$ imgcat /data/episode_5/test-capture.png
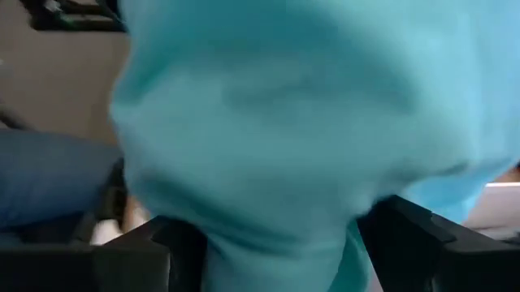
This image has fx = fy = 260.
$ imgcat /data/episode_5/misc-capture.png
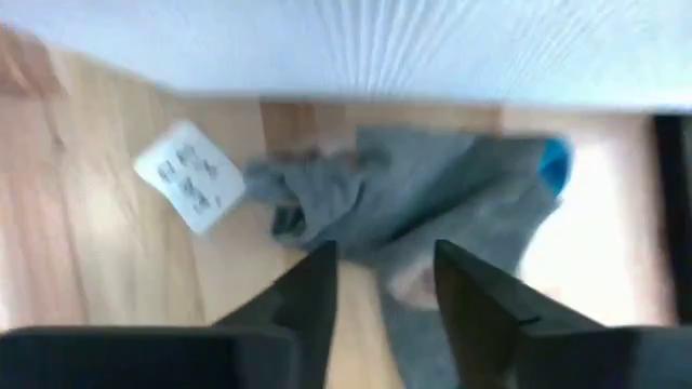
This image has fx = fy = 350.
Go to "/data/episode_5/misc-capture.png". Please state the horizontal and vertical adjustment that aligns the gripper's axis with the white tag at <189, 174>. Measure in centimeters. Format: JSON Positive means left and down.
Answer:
{"left_cm": 8.9, "down_cm": -0.6}
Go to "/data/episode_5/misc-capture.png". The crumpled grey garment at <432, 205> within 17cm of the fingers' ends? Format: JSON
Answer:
{"value": true}
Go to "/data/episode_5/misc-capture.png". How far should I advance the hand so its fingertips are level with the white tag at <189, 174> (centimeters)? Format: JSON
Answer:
{"value_cm": 6.8}
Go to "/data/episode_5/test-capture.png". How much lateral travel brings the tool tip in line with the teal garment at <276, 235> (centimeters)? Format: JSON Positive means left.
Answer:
{"left_cm": 0.6}
